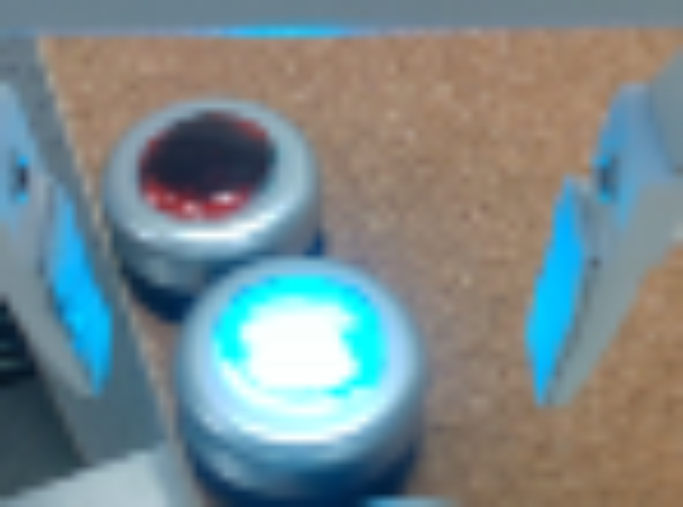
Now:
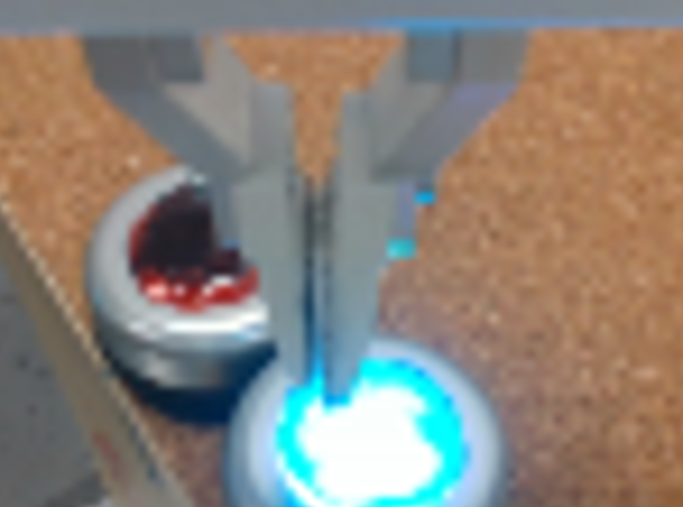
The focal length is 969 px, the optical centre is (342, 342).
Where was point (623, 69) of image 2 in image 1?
[650, 78]
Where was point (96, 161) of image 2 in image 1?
[154, 97]
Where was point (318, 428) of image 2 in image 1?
[253, 326]
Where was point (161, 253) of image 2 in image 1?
[171, 170]
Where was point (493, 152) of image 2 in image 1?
[507, 136]
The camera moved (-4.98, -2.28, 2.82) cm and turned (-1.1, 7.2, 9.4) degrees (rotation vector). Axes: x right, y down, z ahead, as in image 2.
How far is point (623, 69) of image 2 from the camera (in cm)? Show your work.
In image 1: (650, 78)
Lens distortion: small
With the camera's turn undone = (650, 78) rotated by (1.1, -7.2, -9.4) degrees = (475, 30)
Disparity in x = 475 - 623 = -148 px
Pixels from centre = 475 - 342 = 133 px
Depth = (focal length * move right - pixels from centre * move ahead) / disparity = (969 * (-4.98) - 133 * 2.82) / (-148) = (-4825.62 - 375.06) / (-148) = -5200.68 / (-148) = 35.1 cm
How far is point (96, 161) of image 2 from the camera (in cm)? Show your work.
In image 1: (154, 97)
Lens distortion: small
With the camera's turn undone = (154, 97) rotated by (1.1, -7.2, -9.4) degrees = (-18, 114)
Disparity in x = -18 - 96 = -114 px
Pixels from centre = -18 - 342 = -360 px
Depth = (focal length * move right - pixels from centre * move ahead) / disparity = (969 * (-4.98) - (-360) * 2.82) / (-114) = (-4825.62 - (-1015.2)) / (-114) = -3810.42 / (-114) = 33.4 cm
